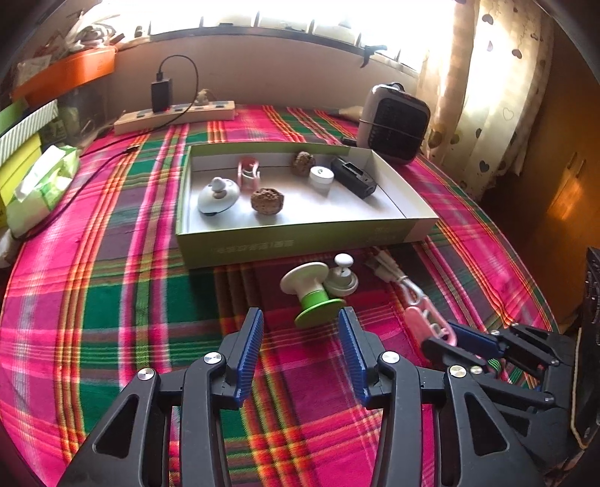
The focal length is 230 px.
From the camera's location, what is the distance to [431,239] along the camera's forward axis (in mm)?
244

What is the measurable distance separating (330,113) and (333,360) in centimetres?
59.0

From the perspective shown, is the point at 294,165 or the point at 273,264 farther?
the point at 294,165

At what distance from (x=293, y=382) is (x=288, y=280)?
0.208 feet

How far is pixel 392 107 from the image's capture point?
290 millimetres

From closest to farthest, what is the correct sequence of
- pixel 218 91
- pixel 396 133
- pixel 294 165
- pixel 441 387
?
pixel 441 387 < pixel 294 165 < pixel 396 133 < pixel 218 91

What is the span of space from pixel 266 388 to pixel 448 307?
17.4 cm

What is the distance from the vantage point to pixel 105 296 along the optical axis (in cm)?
12.6

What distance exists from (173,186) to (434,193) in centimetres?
38.7

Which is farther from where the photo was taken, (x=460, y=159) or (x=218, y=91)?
(x=460, y=159)

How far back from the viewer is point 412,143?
1.081ft

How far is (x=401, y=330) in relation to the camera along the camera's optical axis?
0.158m

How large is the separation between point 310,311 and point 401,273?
0.103m

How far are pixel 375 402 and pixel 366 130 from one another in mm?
375

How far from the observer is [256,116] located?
0.413 m

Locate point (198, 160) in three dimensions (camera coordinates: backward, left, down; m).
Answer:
(-0.229, 0.115, -0.106)

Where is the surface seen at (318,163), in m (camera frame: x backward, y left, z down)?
(-0.283, -0.024, -0.118)

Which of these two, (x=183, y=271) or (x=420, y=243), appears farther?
(x=420, y=243)

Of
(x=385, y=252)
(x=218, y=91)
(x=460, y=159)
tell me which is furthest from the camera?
(x=460, y=159)

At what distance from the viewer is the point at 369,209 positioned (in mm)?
250

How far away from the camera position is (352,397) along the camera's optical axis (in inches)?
4.77

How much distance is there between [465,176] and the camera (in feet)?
2.433

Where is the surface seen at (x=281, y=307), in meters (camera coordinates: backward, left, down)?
(-0.155, 0.012, 0.036)
